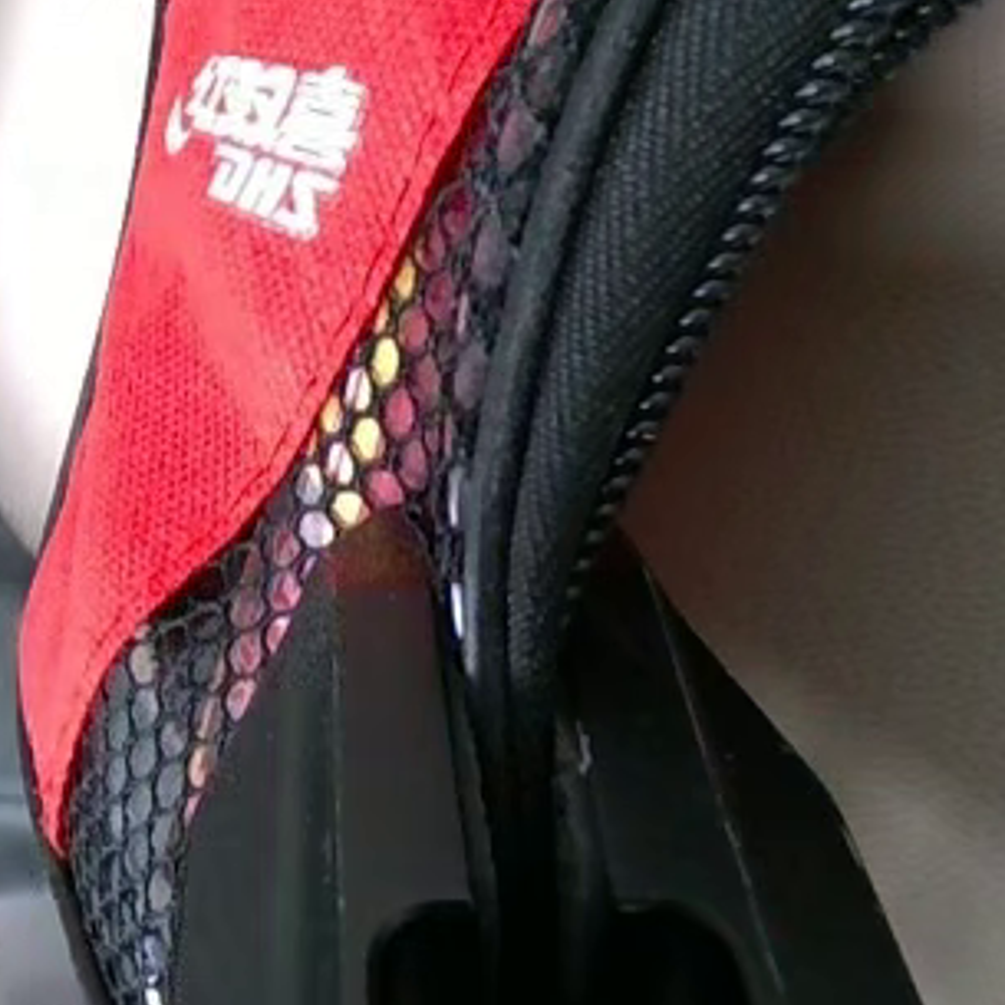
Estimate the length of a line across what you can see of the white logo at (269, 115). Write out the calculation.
Actual size: about 1.5 cm
Edges: (229, 204), (292, 67)
Size in the image = sqrt((292 - 229)^2 + (204 - 67)^2) = 151 px
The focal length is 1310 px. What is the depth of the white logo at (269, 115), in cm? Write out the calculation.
Distance = focal length * actual size / size in the image = 1310 * 1.5 / 151 = 13.0 cm
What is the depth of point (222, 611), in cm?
11.9
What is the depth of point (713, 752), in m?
0.07
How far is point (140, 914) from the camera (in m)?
0.12
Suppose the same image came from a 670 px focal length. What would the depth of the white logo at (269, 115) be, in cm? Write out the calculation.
Distance = focal length * actual size / size in the image = 670 * 1.5 / 151 = 6.7 cm
